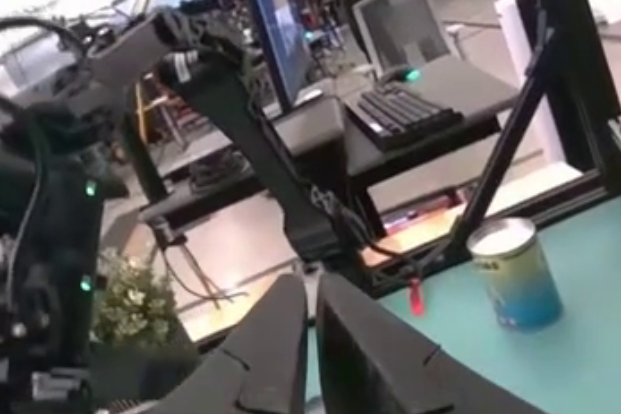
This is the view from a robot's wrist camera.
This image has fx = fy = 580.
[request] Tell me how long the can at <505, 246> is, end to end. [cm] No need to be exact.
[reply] 12
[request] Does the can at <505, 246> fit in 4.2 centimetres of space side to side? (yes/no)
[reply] no
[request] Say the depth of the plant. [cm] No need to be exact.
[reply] 66
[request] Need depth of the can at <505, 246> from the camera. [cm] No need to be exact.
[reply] 58
